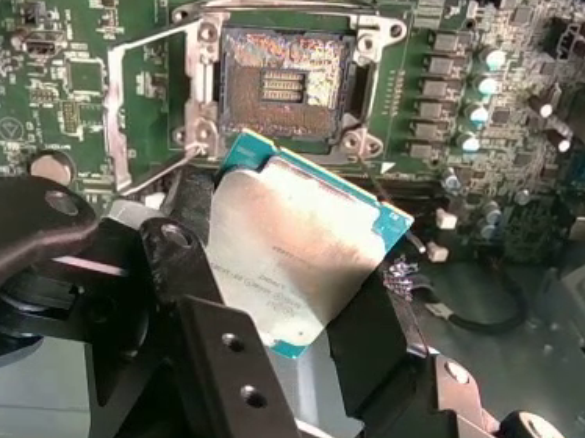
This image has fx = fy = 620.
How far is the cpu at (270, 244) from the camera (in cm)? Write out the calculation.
True span: about 3.7 cm
Edge pixels: (210, 212), (357, 290)
Span in the image = sqrt((357 - 210)^2 + (290 - 212)^2) = 166 px
Depth = focal length * true span / span in the image = 620 * 3.7 / 166 = 13.8 cm
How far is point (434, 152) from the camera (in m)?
0.30
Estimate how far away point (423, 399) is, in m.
0.11
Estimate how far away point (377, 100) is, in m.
0.29
